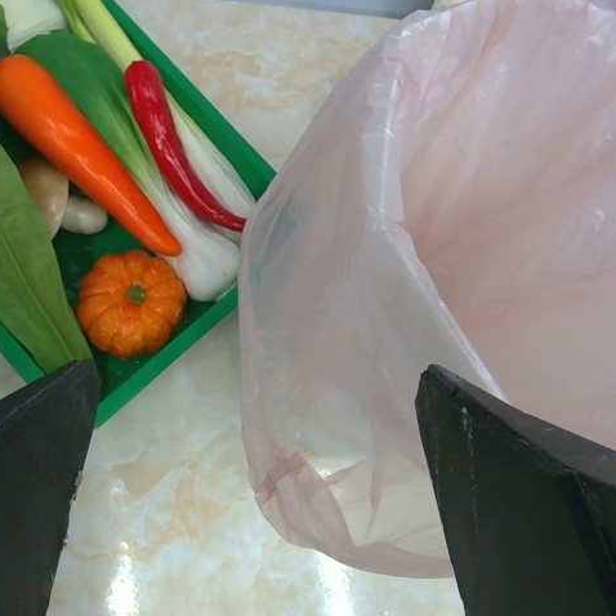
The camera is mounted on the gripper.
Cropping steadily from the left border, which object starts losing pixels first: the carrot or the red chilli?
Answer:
The carrot
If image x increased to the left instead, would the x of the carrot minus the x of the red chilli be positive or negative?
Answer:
Positive
